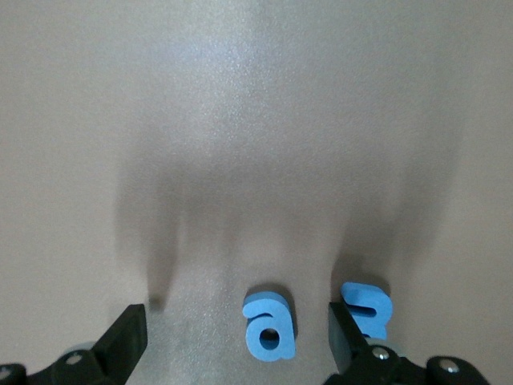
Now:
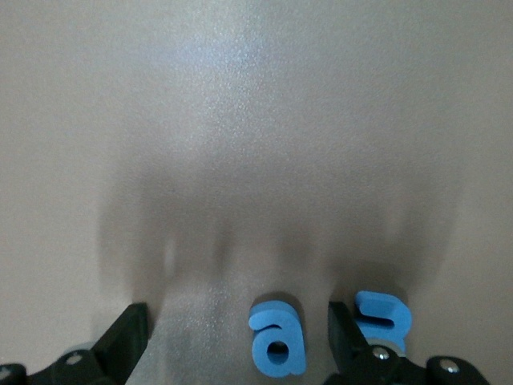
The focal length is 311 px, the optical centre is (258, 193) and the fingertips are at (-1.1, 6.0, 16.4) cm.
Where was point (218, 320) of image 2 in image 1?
[215, 310]
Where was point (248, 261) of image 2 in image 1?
[243, 254]
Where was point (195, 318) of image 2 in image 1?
[193, 307]
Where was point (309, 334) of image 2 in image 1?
[299, 322]
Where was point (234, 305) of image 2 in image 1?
[229, 295]
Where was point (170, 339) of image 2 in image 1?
[170, 327]
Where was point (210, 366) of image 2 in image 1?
[207, 352]
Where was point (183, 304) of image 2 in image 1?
[183, 295]
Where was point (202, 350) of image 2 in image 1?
[200, 337]
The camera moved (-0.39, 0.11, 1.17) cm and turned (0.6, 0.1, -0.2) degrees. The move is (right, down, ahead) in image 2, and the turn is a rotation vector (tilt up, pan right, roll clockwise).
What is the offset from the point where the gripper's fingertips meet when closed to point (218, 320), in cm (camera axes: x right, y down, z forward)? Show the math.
Match in image 1: (215, 310)
Lens distortion: small
Corrected for the turn = (215, 310) rotated by (-0.6, -0.1, 0.2) degrees = (214, 314)
Parallax in y = 314 - 320 = -6 px, too small to triangulate
Depth by eye ≈ 14.8 cm
Right of the camera = (x - centre x) × depth / focal length = (218 - 258) × 14.8 / 311 = -1.9 cm
Down from the camera = (y - centre y) × depth / focal length = (320 - 193) × 14.8 / 311 = 6.0 cm
From the fingertips = (right, down, depth) - fingertips = (-1.9, 6.0, 14.8) - (-1.1, 6.0, 16.4) = (-0.8, 0.0, -1.6) cm
If I closed now, would that point be between the fingertips? yes
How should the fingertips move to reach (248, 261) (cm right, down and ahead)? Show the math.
Match in image 1: (243, 254)
Lens distortion: small
Corrected for the turn = (243, 254) rotated by (-0.6, -0.1, 0.2) degrees = (242, 257)
Parallax in x = 242 - 248 = -6 px, too small to triangulate
Depth by eye ≈ 14.4 cm
Right of the camera = (x - centre x) × depth / focal length = (248 - 258) × 14.4 / 311 = -0.5 cm
Down from the camera = (y - centre y) × depth / focal length = (261 - 193) × 14.4 / 311 = 3.1 cm
From the fingertips = (right, down, depth) - fingertips = (-0.5, 3.1, 14.4) - (-1.1, 6.0, 16.4) = (0.6, -2.9, -2.0) cm
If I closed now, would that point be between the fingertips? no
